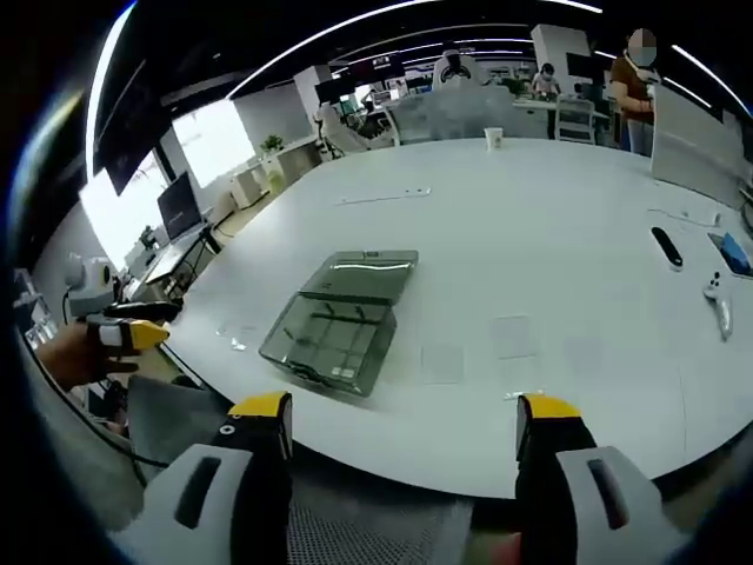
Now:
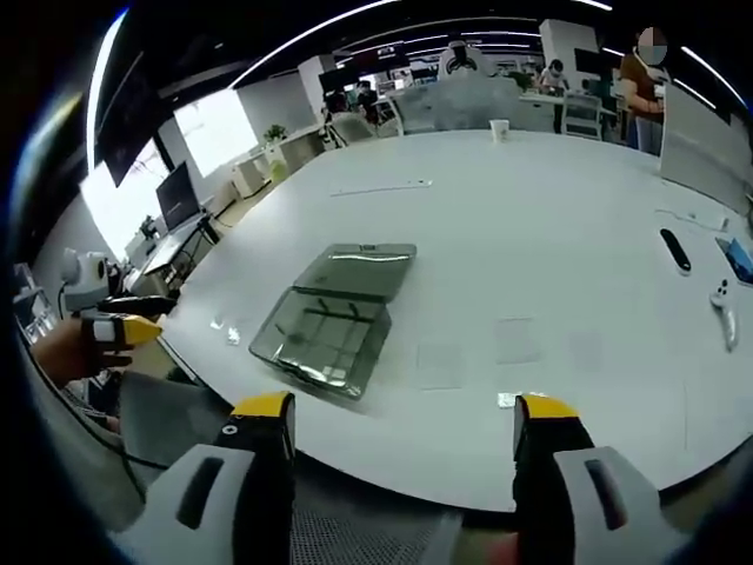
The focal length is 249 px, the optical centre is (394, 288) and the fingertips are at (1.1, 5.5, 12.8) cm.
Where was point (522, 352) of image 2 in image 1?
[522, 350]
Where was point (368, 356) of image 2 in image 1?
[376, 355]
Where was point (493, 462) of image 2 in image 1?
[496, 454]
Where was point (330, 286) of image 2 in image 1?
[336, 291]
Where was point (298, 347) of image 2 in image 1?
[306, 350]
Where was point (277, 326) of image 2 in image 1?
[285, 330]
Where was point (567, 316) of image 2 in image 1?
[563, 314]
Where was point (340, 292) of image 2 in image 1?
[346, 296]
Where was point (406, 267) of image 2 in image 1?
[408, 273]
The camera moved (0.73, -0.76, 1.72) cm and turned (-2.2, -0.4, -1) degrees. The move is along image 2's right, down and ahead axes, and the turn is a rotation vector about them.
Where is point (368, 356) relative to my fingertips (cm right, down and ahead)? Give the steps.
Same point in image 1: (376, 355)
Lens distortion: too large to triangulate
Depth ≈ 26.0 cm
Right of the camera ≈ -2.7 cm
Down from the camera ≈ 7.3 cm
From the fingertips = (right, down, depth) − fingertips = (-2.7, 7.3, 26.0) − (1.1, 5.5, 12.8) = (-3.8, 1.8, 13.2) cm
Between the fingers? no
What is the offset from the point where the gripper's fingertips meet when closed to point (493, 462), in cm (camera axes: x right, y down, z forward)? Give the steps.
Same point in image 1: (496, 454)
Lens distortion: too large to triangulate
Depth ≈ 17.4 cm
Right of the camera ≈ 9.1 cm
Down from the camera ≈ 16.0 cm
From the fingertips = (right, down, depth) − fingertips = (9.1, 16.0, 17.4) − (1.1, 5.5, 12.8) = (8.0, 10.5, 4.6) cm
Between the fingers? no
